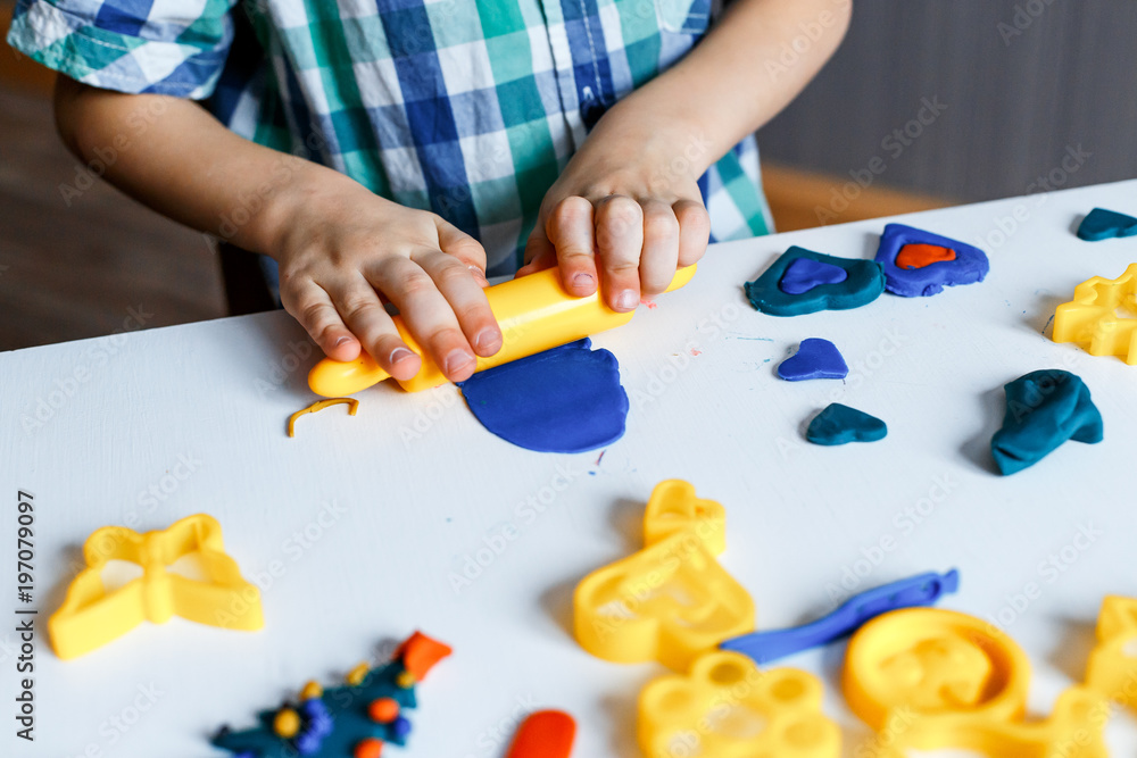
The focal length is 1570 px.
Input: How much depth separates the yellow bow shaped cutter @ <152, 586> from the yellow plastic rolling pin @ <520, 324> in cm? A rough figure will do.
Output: The depth gap between the yellow bow shaped cutter @ <152, 586> and the farther yellow plastic rolling pin @ <520, 324> is 10 cm.
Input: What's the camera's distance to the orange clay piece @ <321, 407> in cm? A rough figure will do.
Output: The distance between the lens and the orange clay piece @ <321, 407> is 58 cm.
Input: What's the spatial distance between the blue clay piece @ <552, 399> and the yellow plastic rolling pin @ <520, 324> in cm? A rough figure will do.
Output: The 3D distance between the blue clay piece @ <552, 399> and the yellow plastic rolling pin @ <520, 324> comes to 3 cm.
